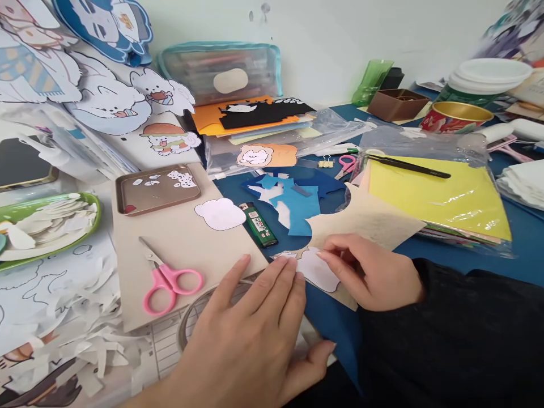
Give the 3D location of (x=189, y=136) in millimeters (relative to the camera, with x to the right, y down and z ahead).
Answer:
(-118, -129, 258)

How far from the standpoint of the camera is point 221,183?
0.291m

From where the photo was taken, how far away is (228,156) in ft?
0.941

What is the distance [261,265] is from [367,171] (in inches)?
8.68

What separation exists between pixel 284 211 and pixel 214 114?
246 mm

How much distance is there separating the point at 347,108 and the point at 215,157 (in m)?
0.469

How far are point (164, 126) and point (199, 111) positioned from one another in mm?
103

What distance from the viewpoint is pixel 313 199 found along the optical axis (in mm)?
257

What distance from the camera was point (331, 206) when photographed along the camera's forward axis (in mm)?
268

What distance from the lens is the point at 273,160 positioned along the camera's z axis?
23.3 cm

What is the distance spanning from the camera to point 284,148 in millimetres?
249

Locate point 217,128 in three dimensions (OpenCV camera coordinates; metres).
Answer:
(-0.080, -0.148, 0.262)

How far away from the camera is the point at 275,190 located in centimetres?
26.1

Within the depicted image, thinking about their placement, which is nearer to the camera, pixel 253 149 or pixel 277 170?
pixel 253 149

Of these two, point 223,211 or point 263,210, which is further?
point 263,210

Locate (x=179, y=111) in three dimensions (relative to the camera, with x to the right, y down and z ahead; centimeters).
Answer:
(-11.4, -15.3, 22.0)

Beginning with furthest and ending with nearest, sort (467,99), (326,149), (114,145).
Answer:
(467,99) > (326,149) > (114,145)

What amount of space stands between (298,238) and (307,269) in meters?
0.048

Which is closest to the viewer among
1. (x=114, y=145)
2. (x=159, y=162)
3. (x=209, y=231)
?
(x=209, y=231)

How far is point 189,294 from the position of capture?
6.49 inches

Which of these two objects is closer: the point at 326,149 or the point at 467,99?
the point at 326,149

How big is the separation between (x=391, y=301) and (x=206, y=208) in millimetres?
217

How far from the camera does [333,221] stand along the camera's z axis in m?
0.220
